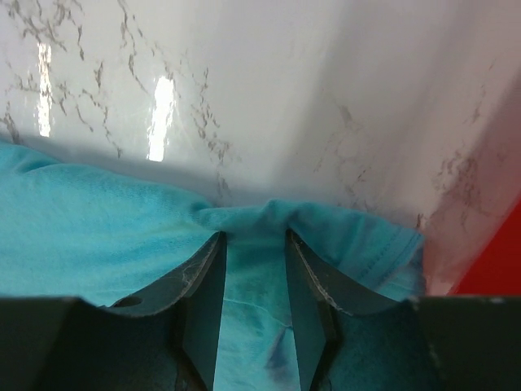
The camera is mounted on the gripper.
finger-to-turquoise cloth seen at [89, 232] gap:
8.0 centimetres.
